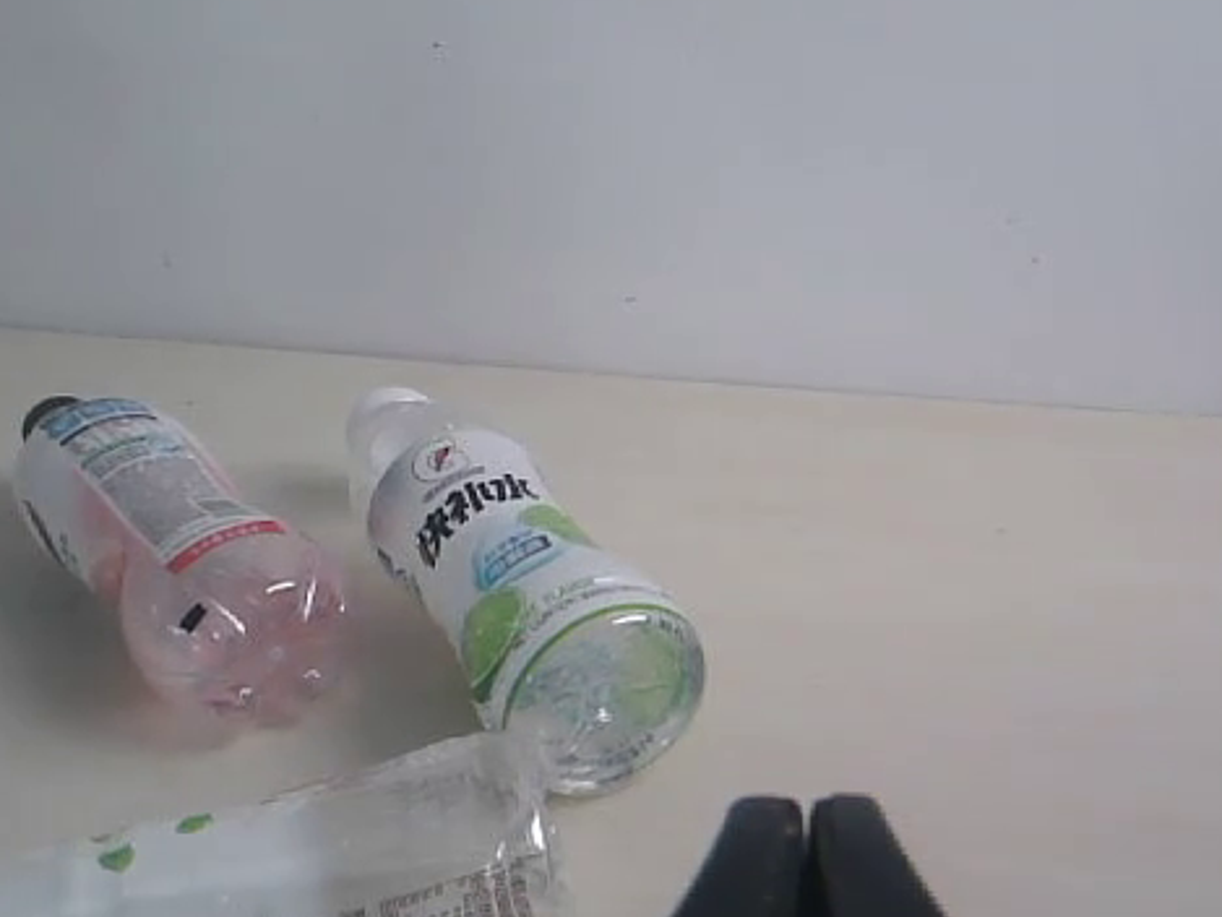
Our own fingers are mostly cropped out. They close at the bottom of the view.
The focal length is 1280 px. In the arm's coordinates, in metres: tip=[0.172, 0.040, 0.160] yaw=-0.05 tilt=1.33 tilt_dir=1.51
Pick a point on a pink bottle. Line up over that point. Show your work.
Pink bottle: pixel (181, 558)
Going straight down, the gripper lands: below the image
Offset right in the image ≈ -0.176 m
Offset up in the image ≈ 0.236 m
Image right, in the arm's axes = (cos(yaw), sin(yaw)) = (cos(-0.05), sin(-0.05)) = (0.999, -0.050)
Image up, in the arm's axes = (-sin(yaw), cos(yaw)) = (0.050, 0.999)
Move = offset right · image right + offset up · image up = -0.176 · (0.999, -0.050) + 0.236 · (0.050, 0.999) = (-0.164, 0.245) m
Goal = tip + move = (0.172, 0.040) + (-0.164, 0.245) = (0.008, 0.285) m
Length of the move = √((-0.164)² + 0.245²) = 0.295 m
Already lined up (within 0.02 m)? 0.295 ≥ 0.02, so no
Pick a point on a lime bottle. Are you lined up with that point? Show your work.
Lime bottle: pixel (530, 597)
Going straight down, the gripper lands: below the image
Offset right in the image ≈ -0.073 m
Offset up in the image ≈ 0.229 m
Image right, in the arm's axes = (cos(yaw), sin(yaw)) = (cos(-0.05), sin(-0.05)) = (0.999, -0.050)
Image up, in the arm's axes = (-sin(yaw), cos(yaw)) = (0.050, 0.999)
Move = offset right · image right + offset up · image up = -0.073 · (0.999, -0.050) + 0.229 · (0.050, 0.999) = (-0.061, 0.232) m
Goal = tip + move = (0.172, 0.040) + (-0.061, 0.232) = (0.111, 0.272) m
Length of the move = √((-0.061)² + 0.232²) = 0.240 m
Lined up (within 0.02 m)? 0.240 ≥ 0.02, so no
